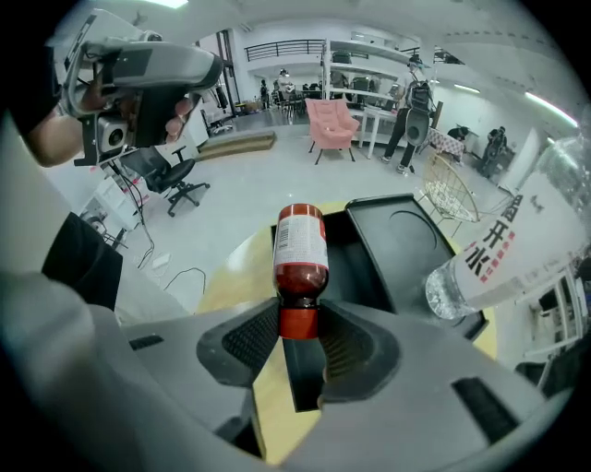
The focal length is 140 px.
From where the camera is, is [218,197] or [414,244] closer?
[414,244]

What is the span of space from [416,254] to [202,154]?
3732 millimetres

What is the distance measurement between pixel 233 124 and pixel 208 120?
0.813m

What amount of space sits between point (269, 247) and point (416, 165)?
3.072 m

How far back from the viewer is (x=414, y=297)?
0.128 m

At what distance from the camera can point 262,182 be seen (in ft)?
5.649

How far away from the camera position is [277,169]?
1.911 metres

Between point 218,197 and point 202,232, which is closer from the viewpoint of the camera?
point 202,232

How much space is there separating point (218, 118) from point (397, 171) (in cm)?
421.2

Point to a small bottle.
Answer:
[301,246]

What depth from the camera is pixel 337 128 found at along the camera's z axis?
5.883 feet

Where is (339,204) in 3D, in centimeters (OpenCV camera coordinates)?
(9.7, -6.1, 32.3)

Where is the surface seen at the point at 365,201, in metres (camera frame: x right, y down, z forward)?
(0.104, -0.044, 0.205)

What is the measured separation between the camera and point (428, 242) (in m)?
0.165

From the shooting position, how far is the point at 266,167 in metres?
1.966

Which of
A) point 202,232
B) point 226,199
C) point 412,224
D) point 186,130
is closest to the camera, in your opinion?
point 412,224

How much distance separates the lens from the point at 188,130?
2.018 metres

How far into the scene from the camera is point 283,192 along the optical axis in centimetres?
156.1
